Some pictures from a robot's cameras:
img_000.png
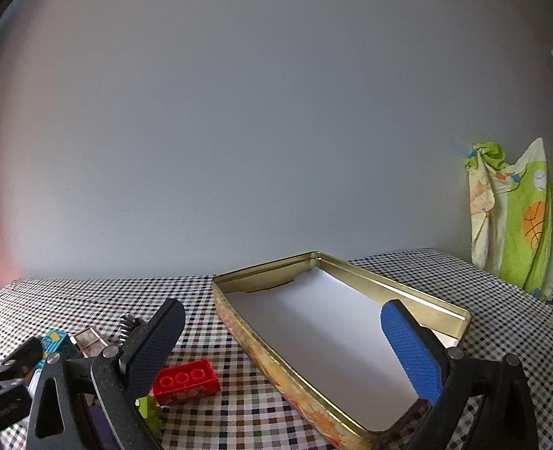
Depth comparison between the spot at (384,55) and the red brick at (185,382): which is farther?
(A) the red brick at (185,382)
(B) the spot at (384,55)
B
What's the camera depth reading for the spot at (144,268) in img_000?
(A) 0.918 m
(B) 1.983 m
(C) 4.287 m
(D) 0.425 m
D
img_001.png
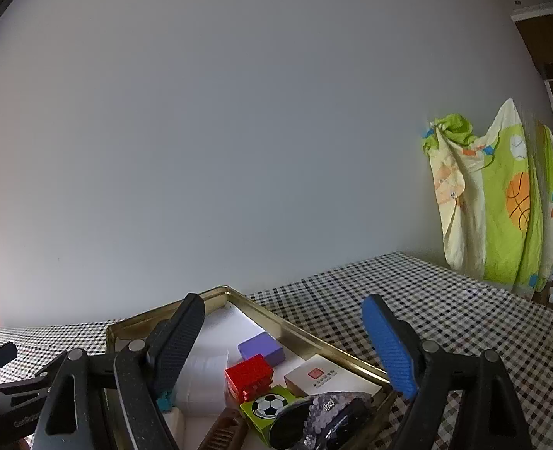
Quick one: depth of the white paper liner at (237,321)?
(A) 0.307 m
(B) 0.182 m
A
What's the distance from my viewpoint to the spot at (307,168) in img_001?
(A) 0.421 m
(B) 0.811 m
A
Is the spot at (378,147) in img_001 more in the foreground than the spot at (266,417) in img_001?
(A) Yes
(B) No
B
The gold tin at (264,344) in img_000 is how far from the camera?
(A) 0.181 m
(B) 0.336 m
A
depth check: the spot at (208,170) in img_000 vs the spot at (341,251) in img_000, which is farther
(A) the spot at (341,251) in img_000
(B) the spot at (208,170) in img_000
A
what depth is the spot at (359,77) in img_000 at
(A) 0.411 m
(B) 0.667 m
A
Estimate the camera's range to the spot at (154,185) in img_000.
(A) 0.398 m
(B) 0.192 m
A
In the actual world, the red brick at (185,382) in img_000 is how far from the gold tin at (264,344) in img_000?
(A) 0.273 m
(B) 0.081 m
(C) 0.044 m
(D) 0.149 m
B
